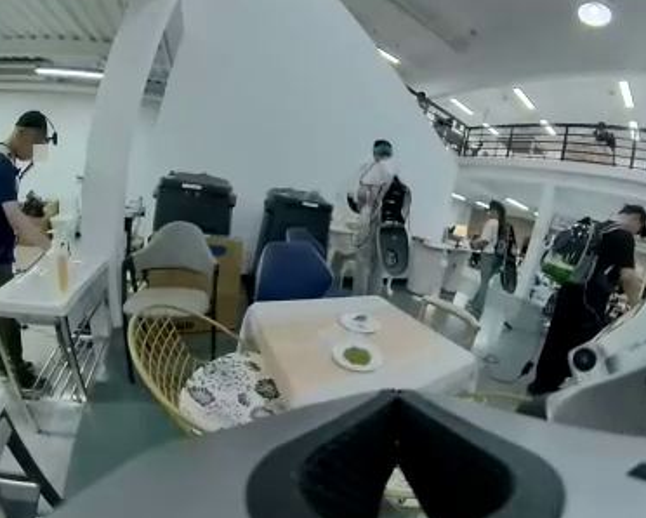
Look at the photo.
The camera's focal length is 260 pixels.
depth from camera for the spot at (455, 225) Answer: 4.017 m
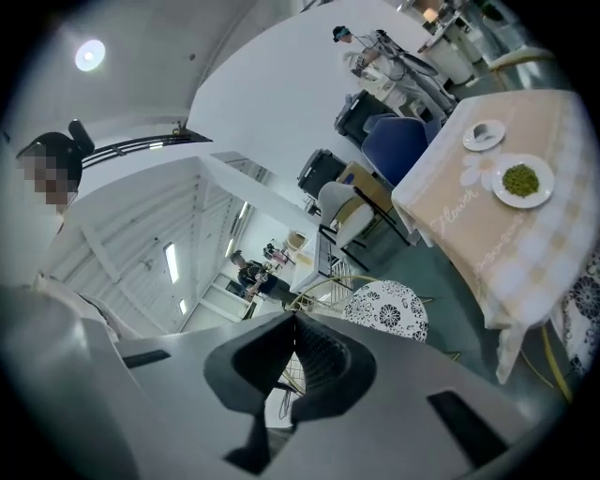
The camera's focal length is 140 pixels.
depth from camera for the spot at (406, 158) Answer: 0.606 m
